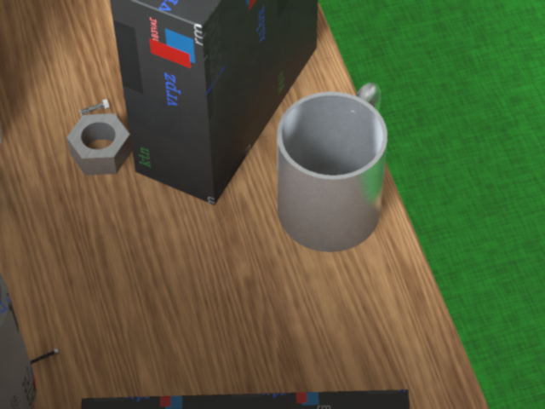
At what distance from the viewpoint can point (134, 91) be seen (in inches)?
36.89

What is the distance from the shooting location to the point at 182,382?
3.029ft

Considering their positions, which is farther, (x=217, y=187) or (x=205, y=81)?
(x=217, y=187)

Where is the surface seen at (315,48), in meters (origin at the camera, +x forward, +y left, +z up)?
(1.079, -0.032, 0.117)

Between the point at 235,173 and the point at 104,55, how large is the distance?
149 millimetres

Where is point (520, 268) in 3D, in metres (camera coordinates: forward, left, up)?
(1.960, -0.338, -0.088)

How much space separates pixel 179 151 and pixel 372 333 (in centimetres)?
17.8

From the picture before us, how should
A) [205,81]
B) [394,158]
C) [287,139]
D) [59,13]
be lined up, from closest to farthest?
[205,81]
[287,139]
[59,13]
[394,158]

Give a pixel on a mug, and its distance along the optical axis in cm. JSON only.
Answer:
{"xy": [331, 150], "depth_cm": 99.7}

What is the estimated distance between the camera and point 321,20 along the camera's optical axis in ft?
3.60

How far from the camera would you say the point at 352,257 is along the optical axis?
3.202ft

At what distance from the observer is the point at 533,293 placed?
6.356 feet

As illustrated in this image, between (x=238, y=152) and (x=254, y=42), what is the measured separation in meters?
0.09

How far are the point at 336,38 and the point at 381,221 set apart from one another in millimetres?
1234

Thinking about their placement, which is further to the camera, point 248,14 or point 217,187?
point 217,187

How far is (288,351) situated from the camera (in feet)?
3.07

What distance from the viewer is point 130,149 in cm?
102.4

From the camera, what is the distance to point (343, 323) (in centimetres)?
94.7
